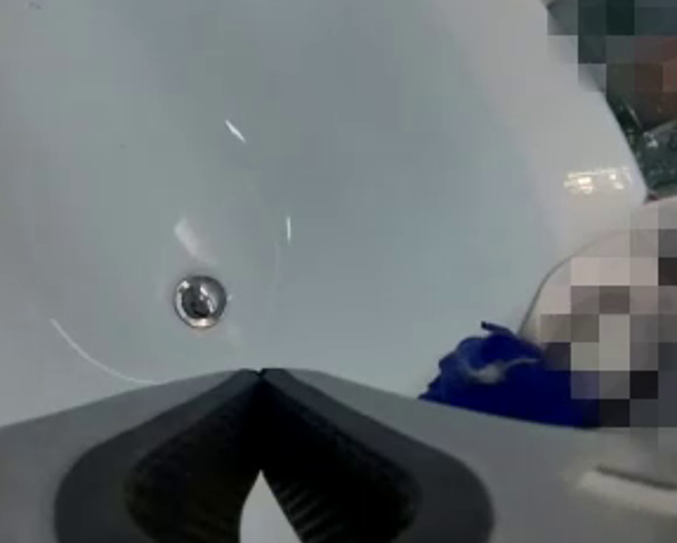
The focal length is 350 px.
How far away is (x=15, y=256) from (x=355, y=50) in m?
0.506

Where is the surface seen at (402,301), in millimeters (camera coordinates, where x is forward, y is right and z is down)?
(445, 77, 36)

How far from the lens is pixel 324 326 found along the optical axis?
464mm

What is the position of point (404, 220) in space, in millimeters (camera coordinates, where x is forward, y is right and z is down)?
(434, 81, -60)

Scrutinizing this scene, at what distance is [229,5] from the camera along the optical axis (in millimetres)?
374

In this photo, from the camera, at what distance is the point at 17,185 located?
1.110 feet

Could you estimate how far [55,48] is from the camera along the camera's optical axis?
342 mm

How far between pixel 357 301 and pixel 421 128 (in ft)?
0.731

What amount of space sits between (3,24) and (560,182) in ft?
2.553

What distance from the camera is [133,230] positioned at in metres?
0.411

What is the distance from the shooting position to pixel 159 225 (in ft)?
1.393

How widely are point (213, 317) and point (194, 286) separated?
47mm

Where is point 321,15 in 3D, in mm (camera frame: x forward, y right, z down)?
(372, -9, -314)

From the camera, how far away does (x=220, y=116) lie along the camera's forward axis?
420mm

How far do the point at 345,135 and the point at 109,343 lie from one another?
1.307 feet

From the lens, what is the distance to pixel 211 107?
1.364 ft

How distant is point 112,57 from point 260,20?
8.75 inches

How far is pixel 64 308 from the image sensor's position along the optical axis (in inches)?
14.47
